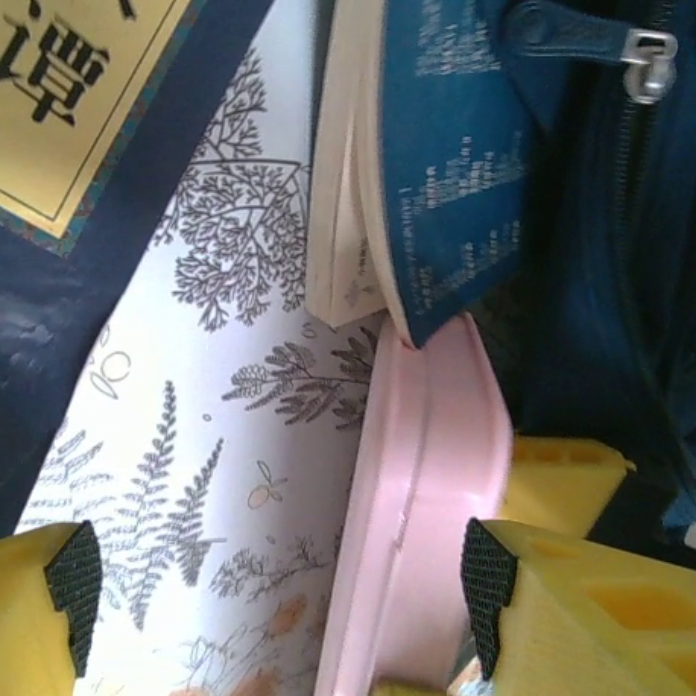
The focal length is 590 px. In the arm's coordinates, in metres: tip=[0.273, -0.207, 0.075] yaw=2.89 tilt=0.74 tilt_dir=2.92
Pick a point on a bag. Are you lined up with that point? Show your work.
Bag: at (626, 61)
Going straight down, the gripper lands at: (100, 404)
Gap right in the image: about 0.126 m
Gap up in the image: about 0.069 m
Image right, in the arm's axes = (cos(yaw), sin(yaw)) = (cos(2.89), sin(2.89)) = (-0.969, 0.249)
Image up, in the arm's axes = (-sin(yaw), cos(yaw)) = (-0.249, -0.969)
Move = gap right * image right + gap up * image up = 0.126 * (-0.969, 0.249) + 0.069 * (-0.249, -0.969) = (-0.139, -0.035) m
Goal = tip + move = (0.273, -0.207) + (-0.139, -0.035) = (0.134, -0.242) m
Length of the move = sqrt((-0.139)^2 + (-0.035)^2) = 0.143 m
Lined up (within 0.02 m)? 0.143 >= 0.02, so no
